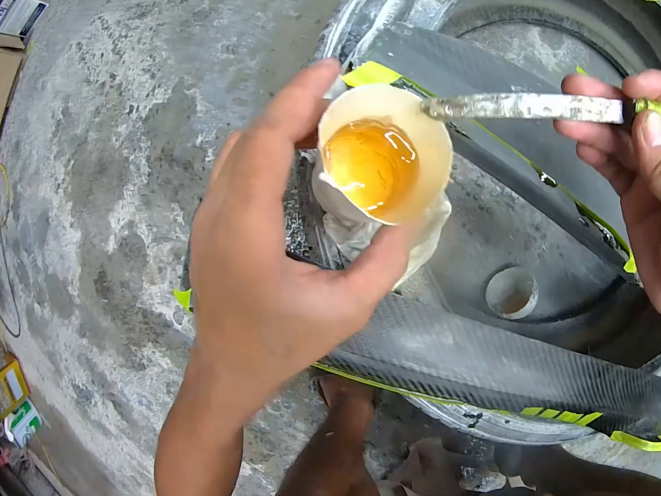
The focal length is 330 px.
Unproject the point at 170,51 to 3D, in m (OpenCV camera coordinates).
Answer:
(-0.317, -0.346, 0.474)

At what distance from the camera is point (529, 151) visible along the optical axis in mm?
182

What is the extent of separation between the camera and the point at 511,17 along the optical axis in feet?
1.162

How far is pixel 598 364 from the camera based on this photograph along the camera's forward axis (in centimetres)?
22.1

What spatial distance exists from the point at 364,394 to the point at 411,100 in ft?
1.337

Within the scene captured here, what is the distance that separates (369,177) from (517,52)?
16.75 inches

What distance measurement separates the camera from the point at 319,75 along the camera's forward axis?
4.64 inches

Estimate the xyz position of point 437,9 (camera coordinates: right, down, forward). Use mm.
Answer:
(73, -198, 208)

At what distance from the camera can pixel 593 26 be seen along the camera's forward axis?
324 mm

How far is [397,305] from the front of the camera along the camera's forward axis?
9.24 inches

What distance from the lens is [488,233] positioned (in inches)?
18.23

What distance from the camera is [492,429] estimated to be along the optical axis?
0.877ft

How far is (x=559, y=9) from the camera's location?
0.333m

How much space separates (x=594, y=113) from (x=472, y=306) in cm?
39.4

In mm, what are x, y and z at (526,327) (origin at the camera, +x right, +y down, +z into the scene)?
(309, 130, 451)
